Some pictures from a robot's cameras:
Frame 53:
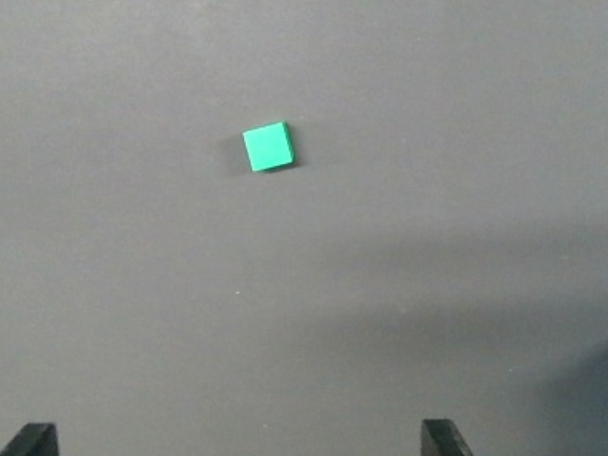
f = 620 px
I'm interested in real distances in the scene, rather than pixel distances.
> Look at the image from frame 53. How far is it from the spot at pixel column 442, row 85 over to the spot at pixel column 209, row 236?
The distance of the spot at pixel column 442, row 85 from the spot at pixel column 209, row 236 is about 25.5 centimetres.
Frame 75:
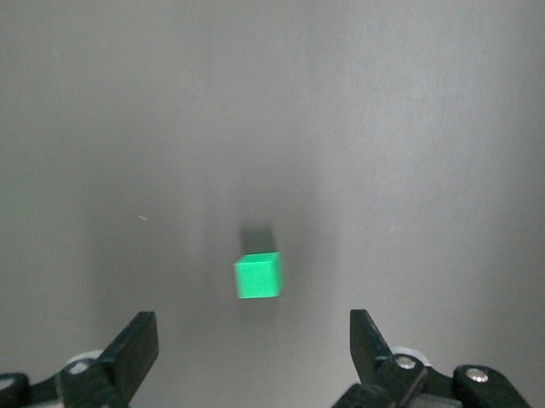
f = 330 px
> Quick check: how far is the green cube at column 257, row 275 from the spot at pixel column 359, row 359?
Measured point to point, the green cube at column 257, row 275 and the spot at pixel column 359, row 359 are 19.0 centimetres apart.
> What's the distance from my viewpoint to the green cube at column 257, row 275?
The z-distance from the camera to the green cube at column 257, row 275 is 31.6 centimetres.
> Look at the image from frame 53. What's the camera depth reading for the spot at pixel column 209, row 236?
From the lens, the spot at pixel column 209, row 236 is about 58.9 centimetres away.
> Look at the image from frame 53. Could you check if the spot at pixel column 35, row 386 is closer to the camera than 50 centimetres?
nope
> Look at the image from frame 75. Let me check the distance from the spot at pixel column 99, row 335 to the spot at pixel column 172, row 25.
Straight-line distance, the spot at pixel column 99, row 335 to the spot at pixel column 172, row 25: 36.6 centimetres.
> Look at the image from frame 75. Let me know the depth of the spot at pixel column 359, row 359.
The distance from the camera to the spot at pixel column 359, row 359 is 13.3 centimetres.
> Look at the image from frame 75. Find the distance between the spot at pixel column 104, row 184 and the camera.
The z-distance from the camera to the spot at pixel column 104, row 184 is 37.3 centimetres.
